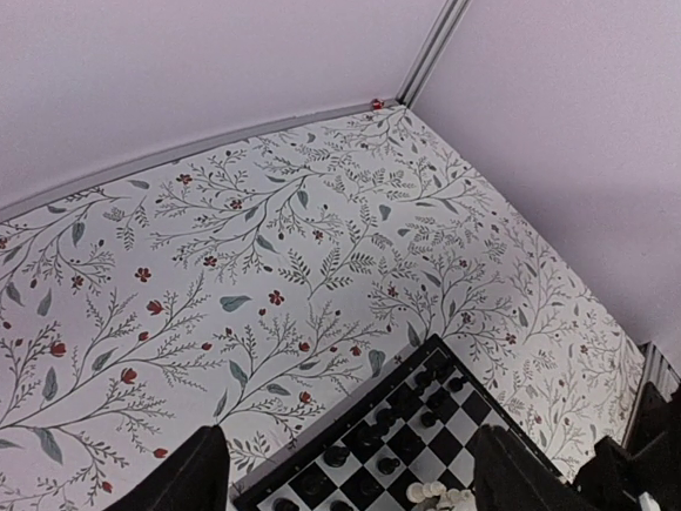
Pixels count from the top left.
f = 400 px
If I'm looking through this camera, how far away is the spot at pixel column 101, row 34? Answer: 12.3 in
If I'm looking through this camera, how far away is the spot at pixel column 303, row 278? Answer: 17.4 in
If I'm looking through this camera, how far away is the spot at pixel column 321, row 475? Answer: 12.1 in
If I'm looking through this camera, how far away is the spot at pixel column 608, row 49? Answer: 19.5 in
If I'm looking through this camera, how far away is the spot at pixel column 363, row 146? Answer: 24.9 in
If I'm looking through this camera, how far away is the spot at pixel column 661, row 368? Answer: 23.1 in
